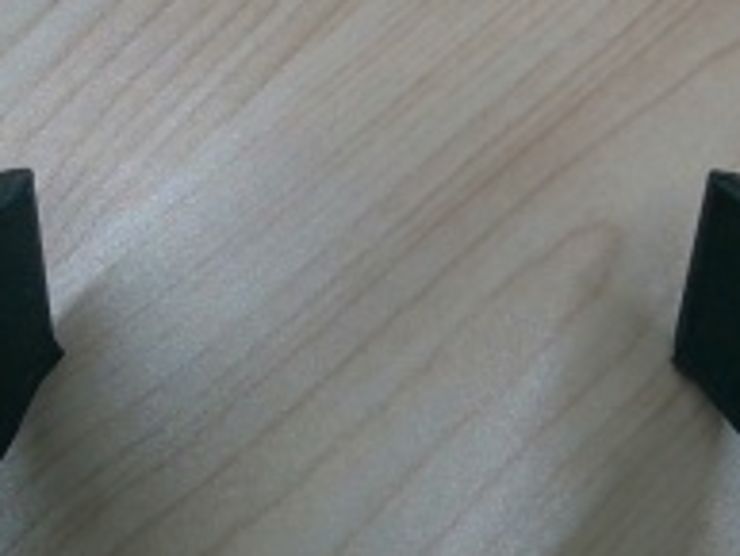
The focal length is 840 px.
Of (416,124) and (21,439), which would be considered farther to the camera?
(416,124)

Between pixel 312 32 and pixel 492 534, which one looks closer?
pixel 492 534

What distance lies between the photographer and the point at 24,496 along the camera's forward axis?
0.322 feet

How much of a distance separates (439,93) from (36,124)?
0.192 feet

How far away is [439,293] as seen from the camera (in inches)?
4.39

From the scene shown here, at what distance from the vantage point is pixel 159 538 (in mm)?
98

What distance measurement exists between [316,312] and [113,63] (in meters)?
0.05

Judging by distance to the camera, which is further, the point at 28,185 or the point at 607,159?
the point at 607,159

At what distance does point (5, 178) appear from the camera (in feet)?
0.30

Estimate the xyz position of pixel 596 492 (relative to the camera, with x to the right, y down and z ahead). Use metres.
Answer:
(0.027, 0.026, 0.104)

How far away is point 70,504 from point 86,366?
0.056 ft

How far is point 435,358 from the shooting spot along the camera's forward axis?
0.11 m

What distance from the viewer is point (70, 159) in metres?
0.12

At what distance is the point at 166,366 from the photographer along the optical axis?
105 millimetres

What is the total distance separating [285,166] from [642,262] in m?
0.05

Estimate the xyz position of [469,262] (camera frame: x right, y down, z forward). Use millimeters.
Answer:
(13, -2, 113)

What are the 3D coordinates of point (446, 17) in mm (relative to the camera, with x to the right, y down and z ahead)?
(12, -40, 128)

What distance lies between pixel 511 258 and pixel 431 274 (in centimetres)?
1.1

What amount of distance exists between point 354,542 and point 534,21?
8.1 cm

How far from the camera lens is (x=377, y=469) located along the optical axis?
10.3 centimetres

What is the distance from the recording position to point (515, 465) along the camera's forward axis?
104 mm
